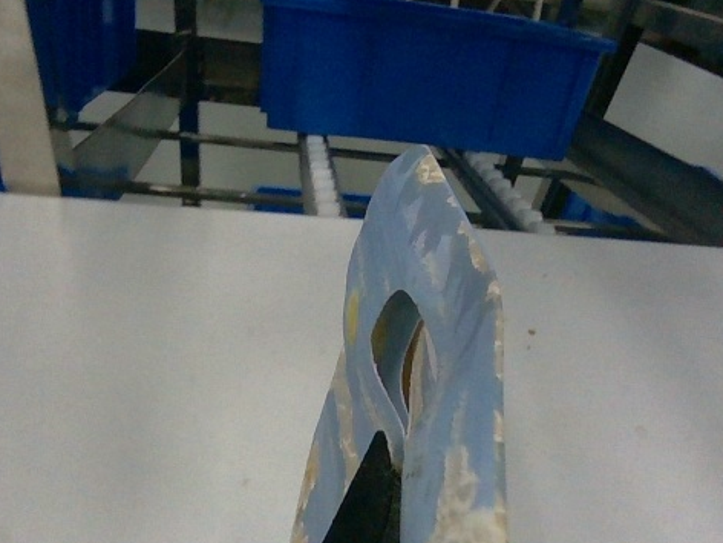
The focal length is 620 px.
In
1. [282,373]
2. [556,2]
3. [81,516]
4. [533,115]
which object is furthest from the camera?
[556,2]

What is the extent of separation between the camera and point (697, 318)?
447 millimetres

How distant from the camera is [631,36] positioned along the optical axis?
3.499 ft

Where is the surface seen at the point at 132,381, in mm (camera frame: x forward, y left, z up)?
(323, 123, -59)

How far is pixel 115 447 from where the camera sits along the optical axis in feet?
0.953

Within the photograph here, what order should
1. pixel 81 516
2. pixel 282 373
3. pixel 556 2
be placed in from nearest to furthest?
pixel 81 516 < pixel 282 373 < pixel 556 2

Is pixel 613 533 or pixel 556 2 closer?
pixel 613 533

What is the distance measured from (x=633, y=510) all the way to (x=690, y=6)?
935mm

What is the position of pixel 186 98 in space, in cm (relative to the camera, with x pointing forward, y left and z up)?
(108.6, 30.7, 30.1)

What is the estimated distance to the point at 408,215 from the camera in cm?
11.3

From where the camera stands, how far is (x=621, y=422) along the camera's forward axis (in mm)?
352

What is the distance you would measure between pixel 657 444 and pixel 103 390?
306 mm

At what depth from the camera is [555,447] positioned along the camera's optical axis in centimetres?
33.1

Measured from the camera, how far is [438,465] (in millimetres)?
74

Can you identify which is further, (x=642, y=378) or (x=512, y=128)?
(x=512, y=128)

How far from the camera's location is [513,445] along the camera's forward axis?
328 millimetres

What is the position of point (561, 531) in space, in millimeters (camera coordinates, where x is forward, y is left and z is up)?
(291, -96, -125)

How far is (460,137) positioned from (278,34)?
0.951 feet

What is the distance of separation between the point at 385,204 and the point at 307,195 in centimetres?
57.4

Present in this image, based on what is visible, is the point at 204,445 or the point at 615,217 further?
the point at 615,217

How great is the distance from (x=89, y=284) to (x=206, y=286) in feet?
0.233

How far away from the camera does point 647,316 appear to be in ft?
1.437

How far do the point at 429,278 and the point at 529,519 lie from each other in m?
0.243
